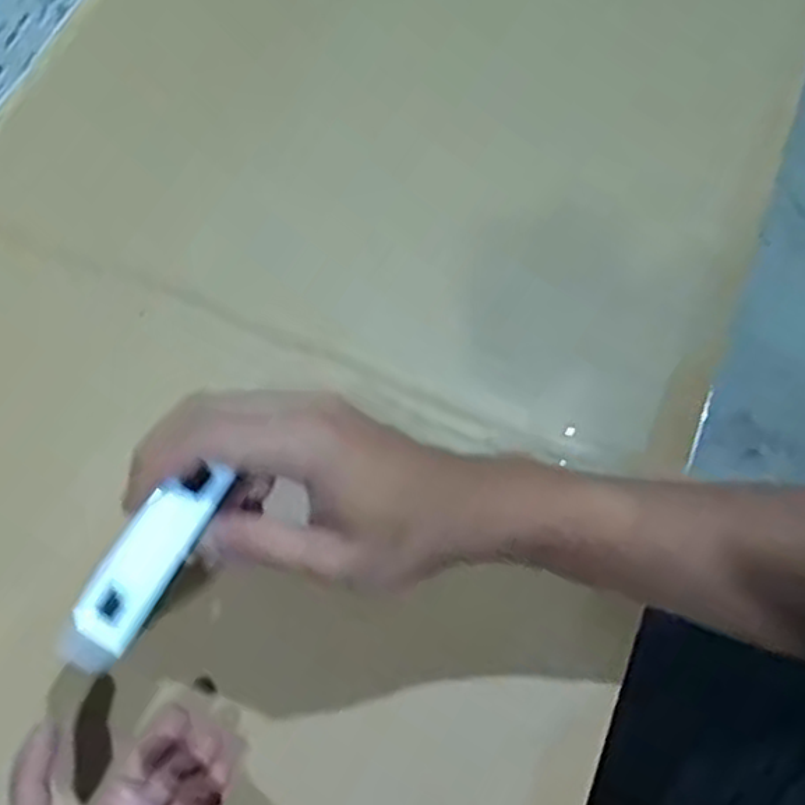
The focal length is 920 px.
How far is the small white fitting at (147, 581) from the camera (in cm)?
35.3
